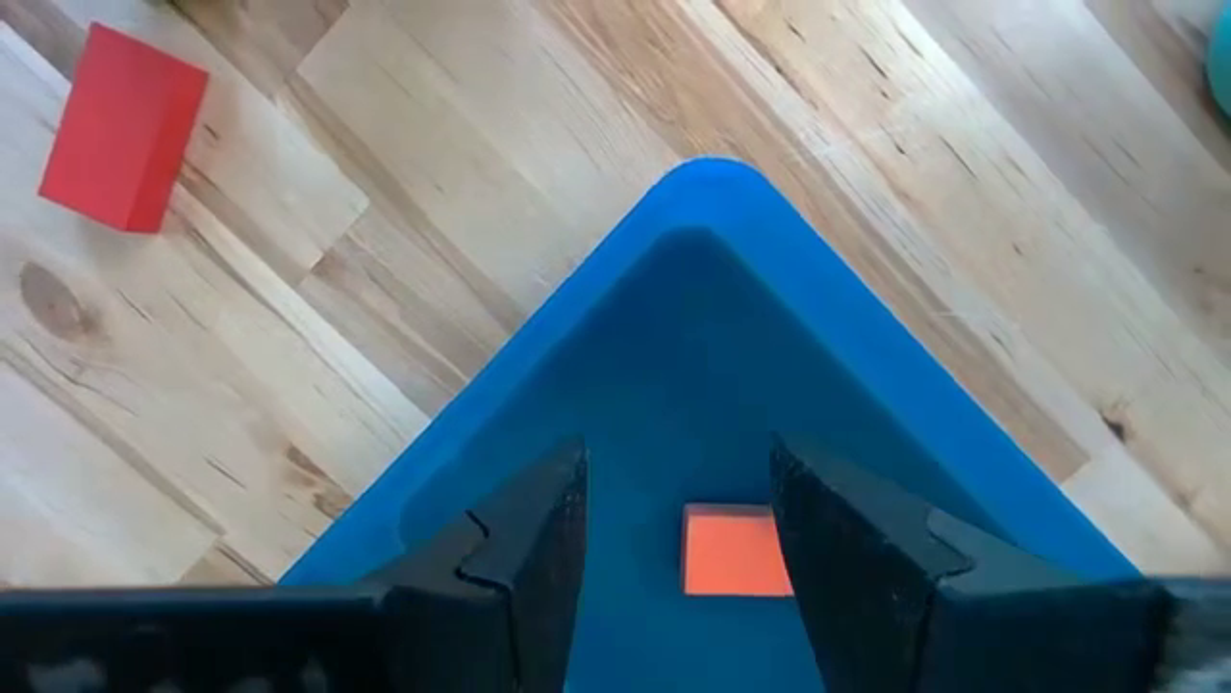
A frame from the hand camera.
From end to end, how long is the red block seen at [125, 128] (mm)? 61 mm.
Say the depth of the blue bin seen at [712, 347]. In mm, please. 235 mm.
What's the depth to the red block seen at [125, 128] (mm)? 205 mm.
